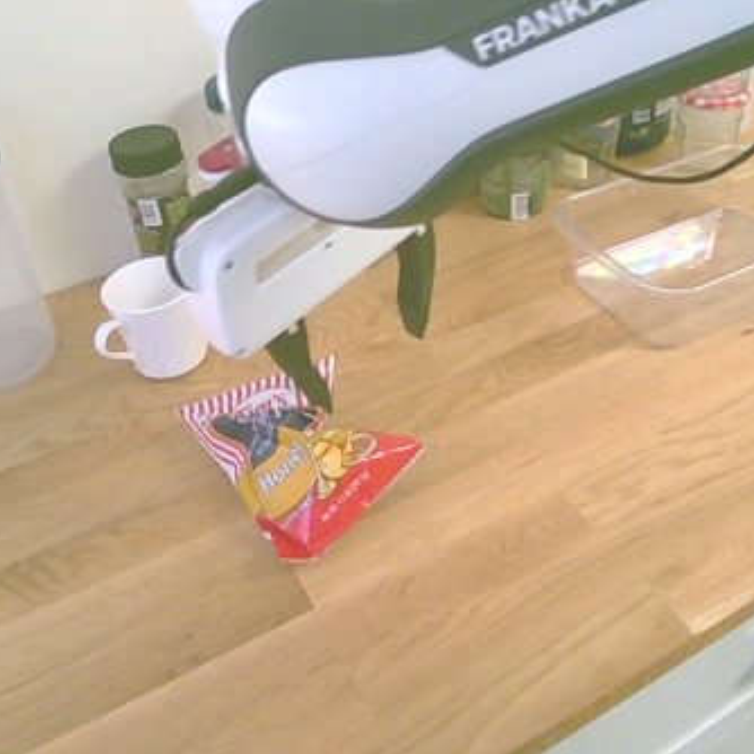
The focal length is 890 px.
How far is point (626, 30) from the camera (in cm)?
25.9
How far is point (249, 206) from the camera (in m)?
0.46
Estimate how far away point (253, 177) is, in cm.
45.4
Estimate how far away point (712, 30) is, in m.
0.25
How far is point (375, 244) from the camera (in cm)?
52.6
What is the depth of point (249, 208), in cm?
46.1
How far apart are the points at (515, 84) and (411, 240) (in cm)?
28.6
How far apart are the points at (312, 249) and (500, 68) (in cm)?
23.1
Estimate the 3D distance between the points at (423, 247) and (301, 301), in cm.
10.7
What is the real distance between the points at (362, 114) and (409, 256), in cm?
28.2
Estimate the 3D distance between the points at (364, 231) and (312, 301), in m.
0.05
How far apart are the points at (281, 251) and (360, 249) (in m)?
0.06
